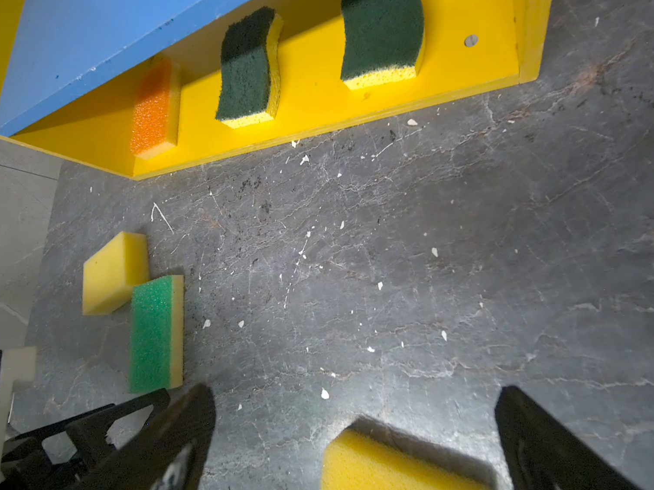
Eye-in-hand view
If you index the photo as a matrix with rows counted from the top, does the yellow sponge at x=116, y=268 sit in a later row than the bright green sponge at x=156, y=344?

No

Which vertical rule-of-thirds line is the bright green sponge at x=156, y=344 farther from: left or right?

Right

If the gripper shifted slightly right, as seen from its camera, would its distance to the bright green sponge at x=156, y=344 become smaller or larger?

Larger

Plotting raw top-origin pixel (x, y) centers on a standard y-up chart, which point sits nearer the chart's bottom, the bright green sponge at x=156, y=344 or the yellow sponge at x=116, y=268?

The yellow sponge

